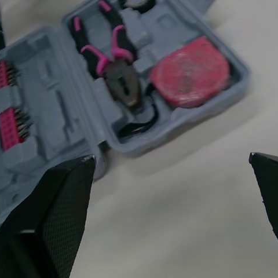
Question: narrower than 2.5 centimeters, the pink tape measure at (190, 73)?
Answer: No.

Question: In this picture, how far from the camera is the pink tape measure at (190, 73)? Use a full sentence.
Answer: The estimated depth of the pink tape measure at (190, 73) from the camera is 17.9 centimeters.

